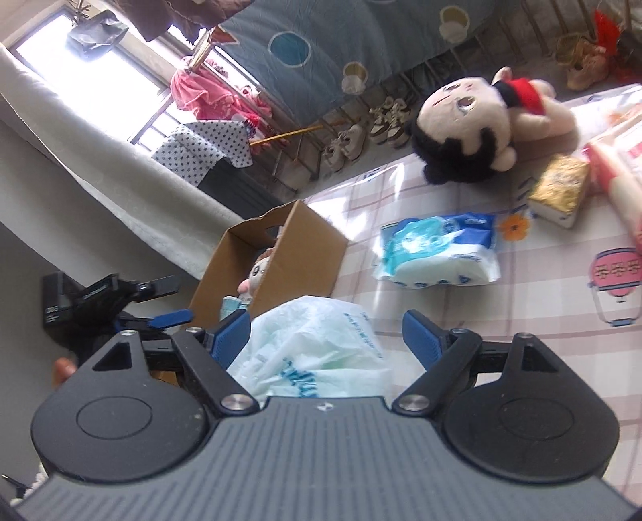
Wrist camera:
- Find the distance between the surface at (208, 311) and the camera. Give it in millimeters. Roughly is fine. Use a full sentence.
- Relative to the camera, the surface at (208, 311) sits at a depth of 610 mm.
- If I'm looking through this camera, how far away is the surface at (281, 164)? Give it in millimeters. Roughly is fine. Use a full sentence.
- As far as I can tell, the surface at (281, 164) is 1875 mm from the camera.
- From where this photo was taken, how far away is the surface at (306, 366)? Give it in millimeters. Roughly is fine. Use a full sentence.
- The camera is separated from the surface at (306, 366) by 262 mm.
